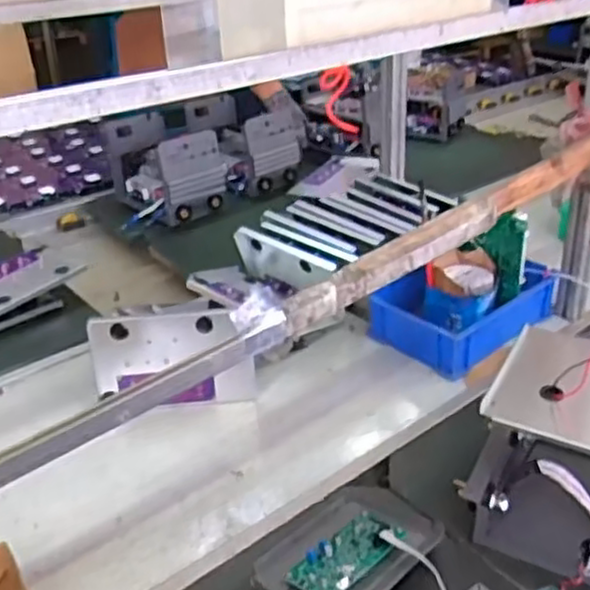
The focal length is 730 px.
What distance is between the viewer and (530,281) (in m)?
1.293

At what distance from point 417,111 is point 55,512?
5.634 ft

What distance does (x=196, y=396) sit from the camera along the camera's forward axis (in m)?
1.134

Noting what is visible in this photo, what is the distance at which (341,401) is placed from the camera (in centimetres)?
112.9

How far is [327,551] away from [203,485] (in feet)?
0.738

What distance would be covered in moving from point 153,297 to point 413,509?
87.9 cm

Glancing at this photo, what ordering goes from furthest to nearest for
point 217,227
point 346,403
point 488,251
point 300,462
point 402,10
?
1. point 217,227
2. point 488,251
3. point 346,403
4. point 300,462
5. point 402,10

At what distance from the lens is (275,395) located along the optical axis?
1.145 meters

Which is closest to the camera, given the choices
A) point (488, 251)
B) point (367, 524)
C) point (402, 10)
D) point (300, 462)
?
point (402, 10)

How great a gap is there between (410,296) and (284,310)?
0.483 m

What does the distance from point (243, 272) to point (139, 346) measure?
0.357 meters

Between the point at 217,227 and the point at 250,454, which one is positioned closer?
the point at 250,454

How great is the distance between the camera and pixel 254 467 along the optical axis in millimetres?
1004

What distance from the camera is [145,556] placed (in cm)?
86.5

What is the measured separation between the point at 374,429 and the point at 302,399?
13.8 cm

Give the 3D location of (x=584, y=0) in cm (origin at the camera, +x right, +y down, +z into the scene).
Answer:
(39.0, -39.7, 95.2)

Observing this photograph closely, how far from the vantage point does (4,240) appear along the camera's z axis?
65.36 inches

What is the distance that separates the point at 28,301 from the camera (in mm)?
1379

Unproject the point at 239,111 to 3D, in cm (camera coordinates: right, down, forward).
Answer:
(-15.0, -49.7, 197.4)

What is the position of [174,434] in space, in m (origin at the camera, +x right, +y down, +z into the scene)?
(-0.171, 0.198, 1.067)

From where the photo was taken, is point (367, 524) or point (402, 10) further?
point (367, 524)

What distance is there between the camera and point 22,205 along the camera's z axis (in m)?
1.835

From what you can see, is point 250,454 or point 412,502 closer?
point 412,502
